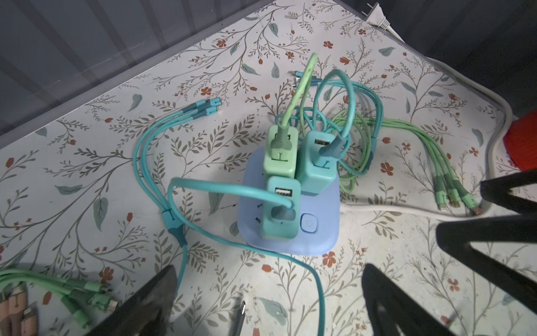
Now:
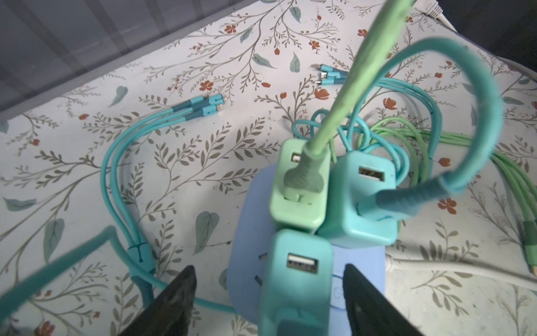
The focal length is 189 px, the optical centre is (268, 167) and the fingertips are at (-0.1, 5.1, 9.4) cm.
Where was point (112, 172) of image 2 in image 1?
[142, 161]
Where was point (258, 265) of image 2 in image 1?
[257, 211]
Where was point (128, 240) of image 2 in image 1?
[160, 207]
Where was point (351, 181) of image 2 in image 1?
[309, 147]
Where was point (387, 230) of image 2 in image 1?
[330, 172]
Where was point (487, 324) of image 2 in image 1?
[409, 242]
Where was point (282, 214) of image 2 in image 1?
[271, 168]
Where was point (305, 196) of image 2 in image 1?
[282, 153]
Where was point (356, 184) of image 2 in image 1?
[312, 148]
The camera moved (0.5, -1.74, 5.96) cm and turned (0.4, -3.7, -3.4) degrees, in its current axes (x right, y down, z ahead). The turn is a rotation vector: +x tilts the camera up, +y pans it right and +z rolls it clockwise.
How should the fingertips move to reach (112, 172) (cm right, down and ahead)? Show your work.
Same point in image 1: (142, 161)
Lens distortion: small
Corrected for the turn = (142, 161) rotated by (-0.4, 3.7, 3.4) degrees = (159, 156)
Disparity in x = 159 - 112 = 47 px
Pixels from centre = 159 - 268 = -109 px
Depth = (focal length * move right - pixels from centre * move ahead) / disparity = (189 * 0.5 - (-109) * 5.96) / 47 = (94.5 - (-649.64)) / 47 = 744.14 / 47 = 15.8 cm
Right of the camera = (x - centre x) * depth / focal length = (112 - 268) * 15.8 / 189 = -13.0 cm
Down from the camera = (y - centre y) * depth / focal length = (172 - 167) * 15.8 / 189 = 0.4 cm
From the fingertips = (right, down, depth) - fingertips = (-13.0, 0.4, 15.8) - (-0.1, 5.1, 9.4) = (-12.9, -4.7, 6.4) cm
Between the fingers? no
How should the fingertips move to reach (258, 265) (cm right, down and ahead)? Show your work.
Same point in image 1: (257, 211)
Lens distortion: small
Corrected for the turn = (257, 211) rotated by (-0.4, 3.7, 3.4) degrees = (267, 212)
Disparity in y = 212 - 265 = -53 px
Pixels from centre = 212 - 167 = 45 px
Depth = (focal length * move down - pixels from centre * move ahead) / disparity = (189 * (-1.74) - 45 * 5.96) / (-53) = (-328.86 - 268.2) / (-53) = -597.06 / (-53) = 11.3 cm
Right of the camera: about -0.6 cm
Down from the camera: about 5.5 cm
From the fingertips = (right, down, depth) - fingertips = (-0.6, 5.5, 11.3) - (-0.1, 5.1, 9.4) = (-0.5, 0.4, 1.9) cm
Between the fingers? no
